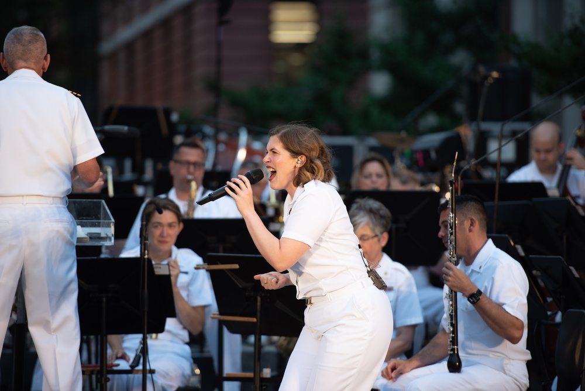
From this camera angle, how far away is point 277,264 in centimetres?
797

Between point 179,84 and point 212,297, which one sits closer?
point 212,297

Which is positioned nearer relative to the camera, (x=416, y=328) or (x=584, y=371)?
(x=584, y=371)

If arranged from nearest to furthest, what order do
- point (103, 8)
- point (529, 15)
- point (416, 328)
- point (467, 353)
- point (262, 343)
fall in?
1. point (467, 353)
2. point (416, 328)
3. point (262, 343)
4. point (529, 15)
5. point (103, 8)

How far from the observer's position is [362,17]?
152 ft

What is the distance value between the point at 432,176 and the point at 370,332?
450 inches

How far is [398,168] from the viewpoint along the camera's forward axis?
1989 centimetres

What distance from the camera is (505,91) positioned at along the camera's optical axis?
77.8 feet

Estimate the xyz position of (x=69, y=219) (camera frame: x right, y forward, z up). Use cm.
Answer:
(-136, 961, -15)

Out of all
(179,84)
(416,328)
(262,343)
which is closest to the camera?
(416,328)

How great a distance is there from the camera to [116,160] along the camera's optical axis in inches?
943

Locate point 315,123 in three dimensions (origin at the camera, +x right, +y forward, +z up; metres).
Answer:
(0.48, 33.12, 1.51)

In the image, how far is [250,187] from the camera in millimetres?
8391

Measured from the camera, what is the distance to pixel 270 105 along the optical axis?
37094 mm

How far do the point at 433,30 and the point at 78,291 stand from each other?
854 inches

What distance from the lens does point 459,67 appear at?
1222 inches

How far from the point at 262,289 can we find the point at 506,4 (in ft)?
74.4

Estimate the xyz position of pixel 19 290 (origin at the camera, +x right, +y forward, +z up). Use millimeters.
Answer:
(-1746, 10031, -604)

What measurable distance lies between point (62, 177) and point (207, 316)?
5.05 metres

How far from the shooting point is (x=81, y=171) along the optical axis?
9.80m

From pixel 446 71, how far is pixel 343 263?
72.7ft

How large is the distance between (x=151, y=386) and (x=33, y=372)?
9.42 ft

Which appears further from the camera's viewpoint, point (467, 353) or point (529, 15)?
point (529, 15)
